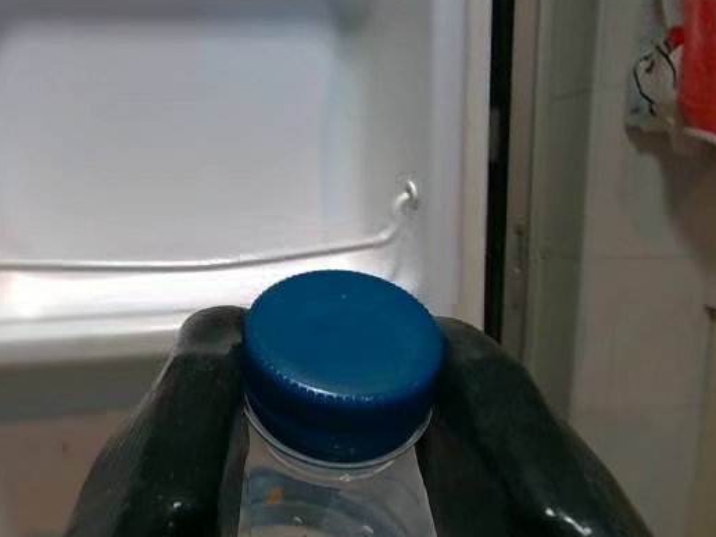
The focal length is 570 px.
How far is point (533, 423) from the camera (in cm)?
6.7
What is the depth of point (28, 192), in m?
0.22
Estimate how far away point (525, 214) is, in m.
0.93
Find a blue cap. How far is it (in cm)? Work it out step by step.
Location: (344, 347)
Edge pixels: (244, 367), (439, 367)
Apparent span = 439 − 244 = 195 px
Real span ≈ 2.6 cm
Distance from the camera = focal length × real span ÷ apparent span = 570 × 2.6 ÷ 195 = 7.6 cm
